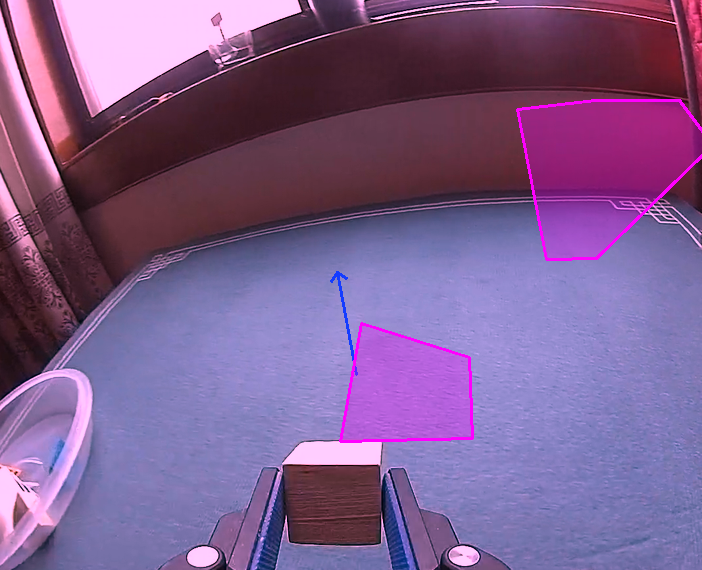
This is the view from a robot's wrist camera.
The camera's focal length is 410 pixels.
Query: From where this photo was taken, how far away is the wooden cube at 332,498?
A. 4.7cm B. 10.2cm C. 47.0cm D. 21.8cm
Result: B.
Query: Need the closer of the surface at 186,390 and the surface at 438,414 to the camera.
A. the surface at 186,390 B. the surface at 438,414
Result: B.
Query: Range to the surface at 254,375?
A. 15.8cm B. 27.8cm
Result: B.
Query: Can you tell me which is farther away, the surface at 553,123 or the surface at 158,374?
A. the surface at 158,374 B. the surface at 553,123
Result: B.
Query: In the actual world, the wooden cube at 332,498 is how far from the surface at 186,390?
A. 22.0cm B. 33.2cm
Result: A.
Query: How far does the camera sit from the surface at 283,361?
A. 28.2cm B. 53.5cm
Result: A.
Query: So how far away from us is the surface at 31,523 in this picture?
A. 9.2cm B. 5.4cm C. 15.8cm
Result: C.
